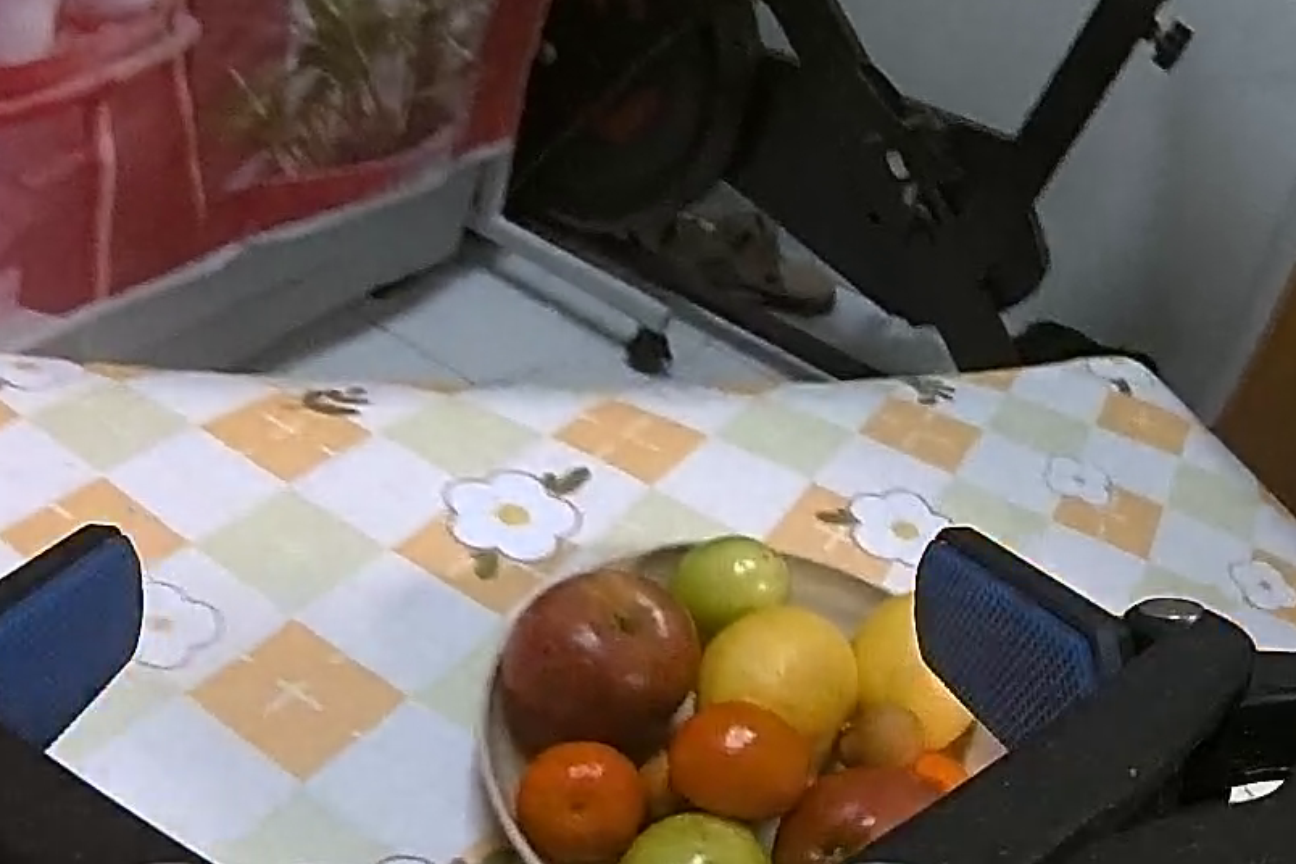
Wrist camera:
Question: Which is closest to the camera between the exercise bike and the bowl?
Answer: bowl

Question: How wide does the hand have to open to take the red apple at (606, 645)? Answer in centimeters. Just the number.
Answer: 6.4

